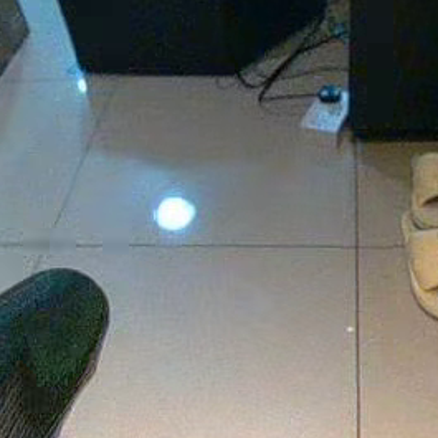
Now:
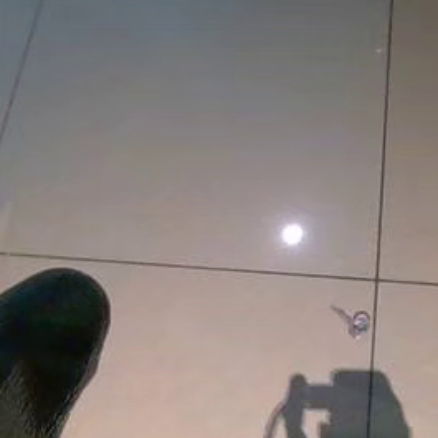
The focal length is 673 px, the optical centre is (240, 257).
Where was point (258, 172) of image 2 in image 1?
out of view
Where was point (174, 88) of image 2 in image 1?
[148, 383]
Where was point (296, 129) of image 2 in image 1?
[269, 428]
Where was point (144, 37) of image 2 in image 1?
[122, 331]
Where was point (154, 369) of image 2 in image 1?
out of view
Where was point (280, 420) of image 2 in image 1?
out of view
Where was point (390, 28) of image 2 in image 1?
[358, 328]
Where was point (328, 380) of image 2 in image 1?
out of view
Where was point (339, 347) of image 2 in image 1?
out of view
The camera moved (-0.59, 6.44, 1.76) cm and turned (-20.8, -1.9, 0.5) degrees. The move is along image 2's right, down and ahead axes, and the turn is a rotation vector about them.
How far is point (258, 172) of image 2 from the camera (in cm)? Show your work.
Same point in image 1: out of view, so can't triangulate
Depth by eye ≈ 86.0 cm
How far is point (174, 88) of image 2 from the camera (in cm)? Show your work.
Same point in image 1: (148, 383)
Lens distortion: small
With the camera's turn undone = (148, 383) rotated by (20.8, 1.9, -0.5) degrees = (171, 137)
Shift in y = 137 - 88 = 49 px
Pixels from centre = 137 - 257 = -120 px
Depth = (focal length × move down - pixels from centre × move ahead) / shift = (673 × 6.44 - (-120) × 1.76) / 49 = (4334.12 - (-211.2)) / 49 = 4545.32 / 49 = 92.8 cm
